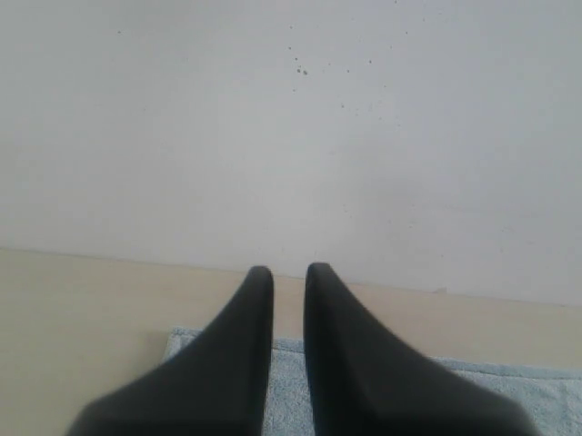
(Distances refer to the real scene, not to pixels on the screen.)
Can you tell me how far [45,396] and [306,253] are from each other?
0.41 metres

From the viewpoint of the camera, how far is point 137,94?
631mm

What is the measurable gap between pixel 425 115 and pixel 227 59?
0.30 metres

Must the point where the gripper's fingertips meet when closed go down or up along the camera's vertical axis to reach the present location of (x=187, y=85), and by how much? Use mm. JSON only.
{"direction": "up", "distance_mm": 190}

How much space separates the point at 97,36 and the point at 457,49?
1.645 ft

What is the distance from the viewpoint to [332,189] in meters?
0.69

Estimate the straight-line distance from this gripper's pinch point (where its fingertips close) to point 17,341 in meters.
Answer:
0.47

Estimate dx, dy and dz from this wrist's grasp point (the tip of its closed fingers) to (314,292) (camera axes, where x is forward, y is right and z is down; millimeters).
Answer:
(-19, 4, -10)

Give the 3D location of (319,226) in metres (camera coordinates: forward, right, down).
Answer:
(0.713, 0.048, 0.046)

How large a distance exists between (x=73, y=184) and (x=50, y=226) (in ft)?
0.25

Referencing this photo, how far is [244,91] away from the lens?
2.108ft

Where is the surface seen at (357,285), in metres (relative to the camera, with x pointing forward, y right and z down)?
(0.737, 0.113, 0.145)

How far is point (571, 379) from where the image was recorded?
56.9cm

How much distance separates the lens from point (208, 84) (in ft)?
2.08

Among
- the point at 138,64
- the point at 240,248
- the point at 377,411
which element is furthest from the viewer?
the point at 240,248

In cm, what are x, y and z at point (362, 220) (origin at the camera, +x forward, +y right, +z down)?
(71.5, 11.7, 3.6)

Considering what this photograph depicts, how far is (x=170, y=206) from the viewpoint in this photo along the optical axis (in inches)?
26.83

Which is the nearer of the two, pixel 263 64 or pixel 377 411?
pixel 377 411

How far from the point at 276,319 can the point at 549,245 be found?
487 millimetres

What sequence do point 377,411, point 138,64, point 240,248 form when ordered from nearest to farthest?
point 377,411
point 138,64
point 240,248

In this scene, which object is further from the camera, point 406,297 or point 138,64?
point 406,297

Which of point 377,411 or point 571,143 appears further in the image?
point 571,143

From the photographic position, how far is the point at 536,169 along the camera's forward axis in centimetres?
71.3

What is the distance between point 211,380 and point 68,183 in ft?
2.20

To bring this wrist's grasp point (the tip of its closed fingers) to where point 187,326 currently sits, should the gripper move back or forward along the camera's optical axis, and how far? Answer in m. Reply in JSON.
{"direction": "forward", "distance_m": 0.428}

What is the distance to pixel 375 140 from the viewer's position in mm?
679

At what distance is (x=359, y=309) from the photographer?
3.55 inches
